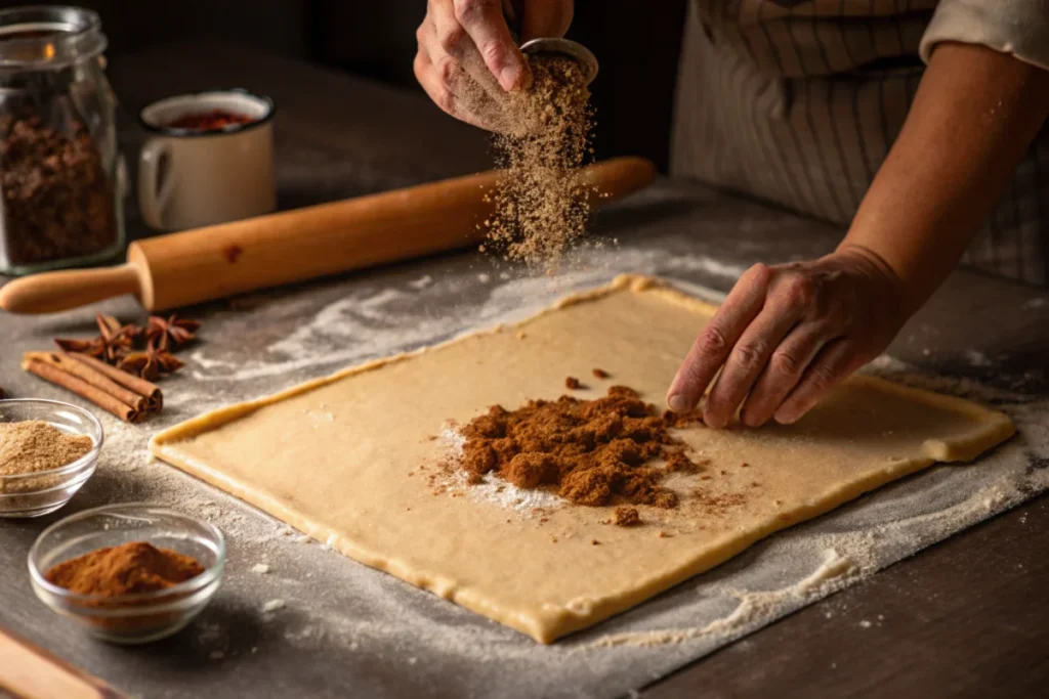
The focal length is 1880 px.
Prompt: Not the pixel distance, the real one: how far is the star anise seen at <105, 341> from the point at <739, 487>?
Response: about 41.1 centimeters

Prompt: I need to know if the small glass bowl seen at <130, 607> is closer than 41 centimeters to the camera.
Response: no

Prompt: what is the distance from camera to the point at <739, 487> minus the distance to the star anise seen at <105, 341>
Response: about -15.3 centimeters

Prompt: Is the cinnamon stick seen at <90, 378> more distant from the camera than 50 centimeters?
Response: yes

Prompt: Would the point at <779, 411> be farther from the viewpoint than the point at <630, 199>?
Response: no

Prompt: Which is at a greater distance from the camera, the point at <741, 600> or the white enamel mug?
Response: the white enamel mug

